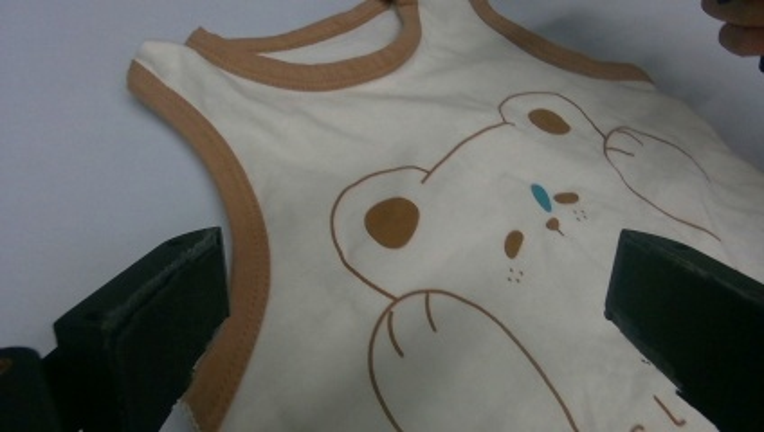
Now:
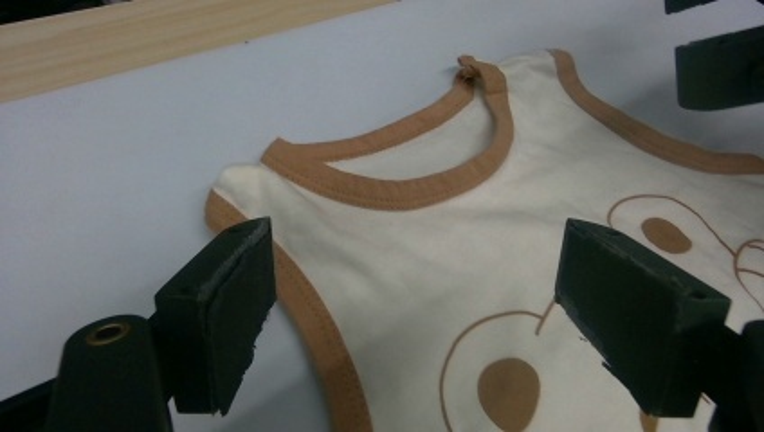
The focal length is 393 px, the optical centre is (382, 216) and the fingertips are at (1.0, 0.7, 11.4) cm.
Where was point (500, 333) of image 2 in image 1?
[390, 181]
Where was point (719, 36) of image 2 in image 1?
out of view
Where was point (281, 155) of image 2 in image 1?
[203, 41]
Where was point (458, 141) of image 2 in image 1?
[370, 42]
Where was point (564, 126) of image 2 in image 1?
[470, 38]
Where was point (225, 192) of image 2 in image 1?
[146, 62]
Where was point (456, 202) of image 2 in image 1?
[363, 88]
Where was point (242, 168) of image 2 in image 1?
[162, 43]
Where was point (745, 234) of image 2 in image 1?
[616, 123]
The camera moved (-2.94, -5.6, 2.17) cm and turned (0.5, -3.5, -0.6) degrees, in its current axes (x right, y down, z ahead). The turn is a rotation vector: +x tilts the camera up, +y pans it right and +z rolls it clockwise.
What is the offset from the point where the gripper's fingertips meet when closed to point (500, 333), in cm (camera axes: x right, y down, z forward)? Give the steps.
Match in image 1: (390, 181)
Lens distortion: small
Without the rotation = (390, 181) rotated by (-0.5, 3.5, 0.6) degrees = (414, 185)
Parallax in y = 185 - 333 = -148 px
Pixels from centre = 185 - 216 = -31 px
Depth = (focal length · move down - pixels from centre · move ahead) / parallax = (393 · (-5.6) - (-31) · 2.17) / (-148) = (-2200.8 - (-67.27)) / (-148) = -2133.53 / (-148) = 14.4 cm
Right of the camera = (x - centre x) · depth / focal length = (500 - 382) · 14.4 / 393 = 4.3 cm
Down from the camera = (y - centre y) · depth / focal length = (333 - 216) · 14.4 / 393 = 4.3 cm
From the fingertips = (right, down, depth) - fingertips = (4.3, 4.3, 14.4) - (1.0, 0.7, 11.4) = (3.3, 3.6, 3.0) cm
If I closed now, would that point be between the fingertips? no
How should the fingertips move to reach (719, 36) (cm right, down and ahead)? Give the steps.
Match in image 1: out of view, so can't triangulate
Depth by eye ≈ 15.2 cm
Right of the camera ≈ 13.2 cm
Down from the camera ≈ -7.0 cm
From the fingertips = (right, down, depth) - fingertips = (13.2, -7.0, 15.2) - (1.0, 0.7, 11.4) = (12.2, -7.7, 3.8) cm
If I closed now, would that point be between the fingertips? no
